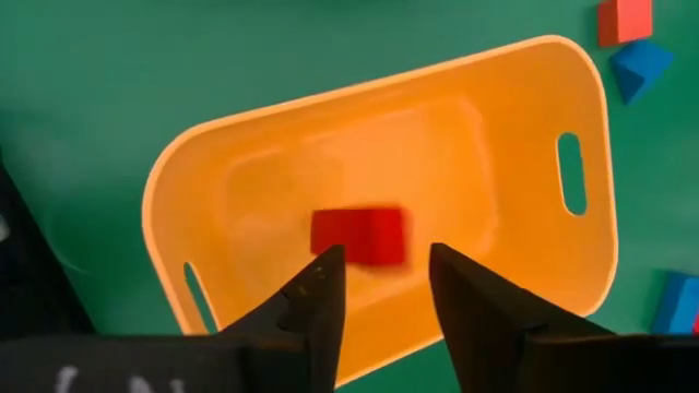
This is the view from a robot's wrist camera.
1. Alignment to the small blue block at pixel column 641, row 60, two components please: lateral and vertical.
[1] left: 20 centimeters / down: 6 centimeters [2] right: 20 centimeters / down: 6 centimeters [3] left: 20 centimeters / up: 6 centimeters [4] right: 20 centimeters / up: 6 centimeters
4
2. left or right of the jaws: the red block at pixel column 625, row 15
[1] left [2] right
2
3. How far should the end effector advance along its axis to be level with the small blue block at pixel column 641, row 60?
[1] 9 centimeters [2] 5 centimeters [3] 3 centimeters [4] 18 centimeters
4
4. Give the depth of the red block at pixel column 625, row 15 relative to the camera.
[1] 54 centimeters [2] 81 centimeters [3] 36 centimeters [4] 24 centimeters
4
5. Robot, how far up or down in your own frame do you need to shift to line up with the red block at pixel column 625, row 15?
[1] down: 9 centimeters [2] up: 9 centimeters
2
